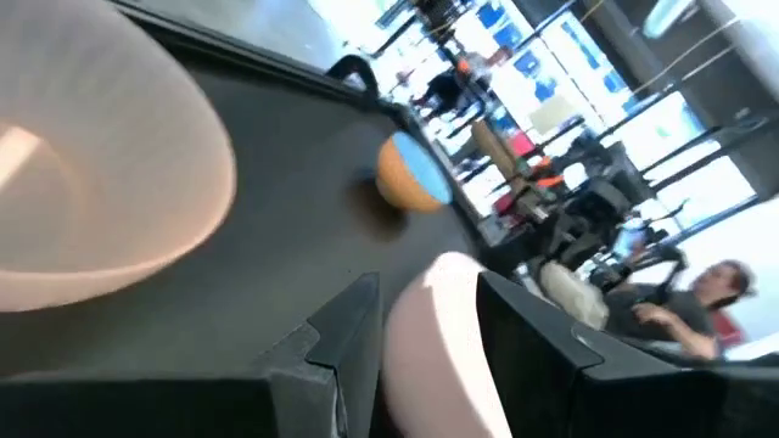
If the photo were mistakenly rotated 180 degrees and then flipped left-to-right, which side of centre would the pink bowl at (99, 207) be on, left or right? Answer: left
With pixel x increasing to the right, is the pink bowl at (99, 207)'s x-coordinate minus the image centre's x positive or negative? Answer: negative
